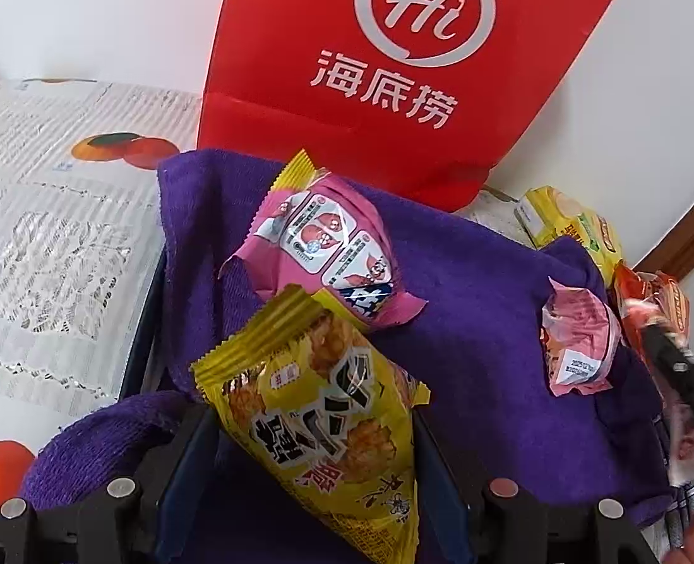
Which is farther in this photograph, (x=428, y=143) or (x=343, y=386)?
(x=428, y=143)

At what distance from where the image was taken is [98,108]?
0.258 meters

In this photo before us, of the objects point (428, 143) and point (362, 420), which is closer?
point (362, 420)

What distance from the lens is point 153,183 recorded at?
0.222 m

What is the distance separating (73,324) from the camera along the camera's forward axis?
14.1 cm

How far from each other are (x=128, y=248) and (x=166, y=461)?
141 mm

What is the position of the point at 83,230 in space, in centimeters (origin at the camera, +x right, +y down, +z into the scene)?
(-14.3, -3.1, 17.6)

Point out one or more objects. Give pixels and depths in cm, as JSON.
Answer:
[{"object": "red paper bag", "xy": [399, 32], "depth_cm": 19.6}, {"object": "small pink wrapper", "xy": [579, 345], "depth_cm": 22.7}, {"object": "yellow snack packet", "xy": [323, 417], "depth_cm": 9.5}, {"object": "pink snack packet", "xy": [329, 247], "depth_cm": 14.9}, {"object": "purple towel", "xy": [475, 316], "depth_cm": 24.5}]

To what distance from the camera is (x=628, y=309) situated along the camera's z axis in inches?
13.23

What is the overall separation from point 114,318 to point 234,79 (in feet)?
0.541

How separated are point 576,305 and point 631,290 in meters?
0.177

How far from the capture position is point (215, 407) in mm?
107

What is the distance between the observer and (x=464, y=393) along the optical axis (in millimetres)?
200

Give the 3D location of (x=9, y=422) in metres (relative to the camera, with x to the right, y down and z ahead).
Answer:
(-0.131, 0.053, 0.101)

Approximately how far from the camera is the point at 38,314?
5.33 inches

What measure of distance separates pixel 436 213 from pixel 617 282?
0.869ft

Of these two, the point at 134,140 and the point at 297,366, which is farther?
the point at 134,140

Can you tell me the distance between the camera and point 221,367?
11.1 centimetres
